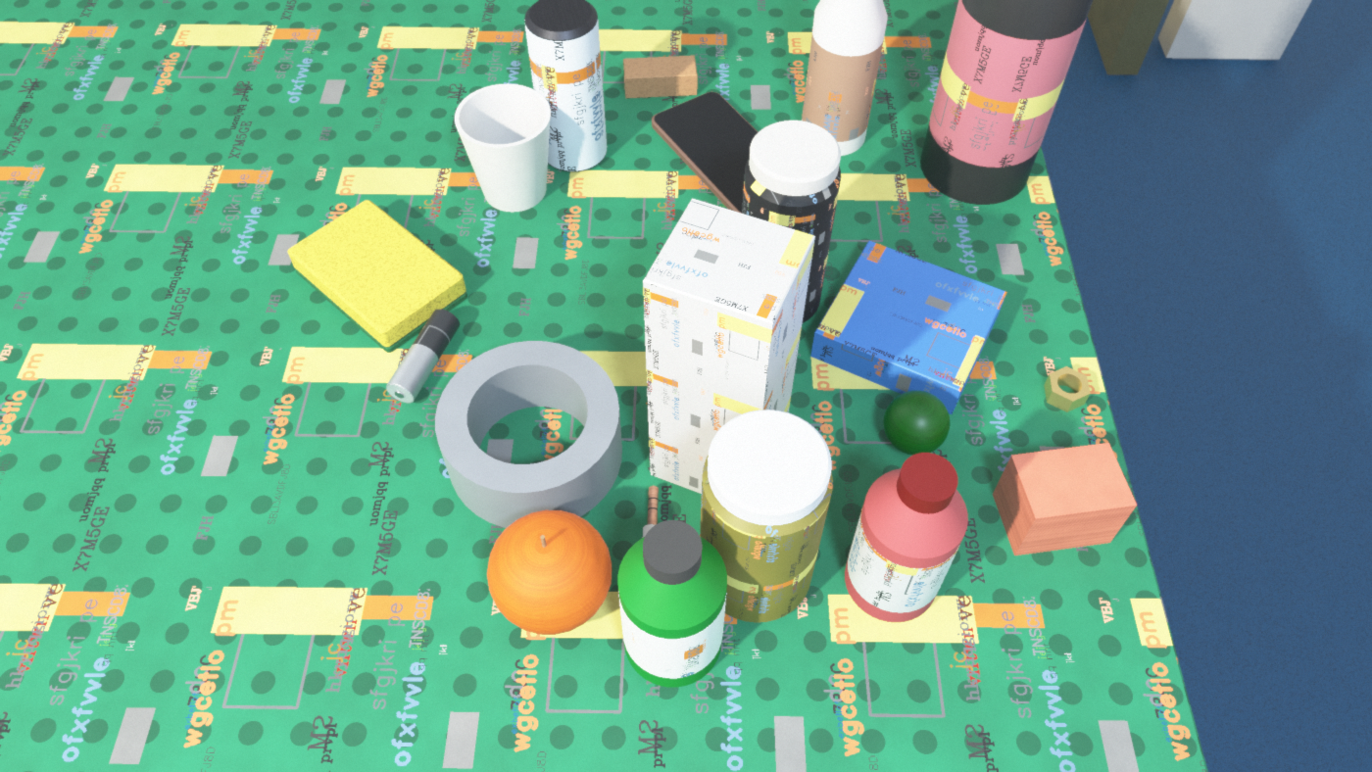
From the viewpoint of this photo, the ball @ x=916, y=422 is 68.2cm away.
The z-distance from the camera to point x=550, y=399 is 72.6cm.
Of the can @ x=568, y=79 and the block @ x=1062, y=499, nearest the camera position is the block.
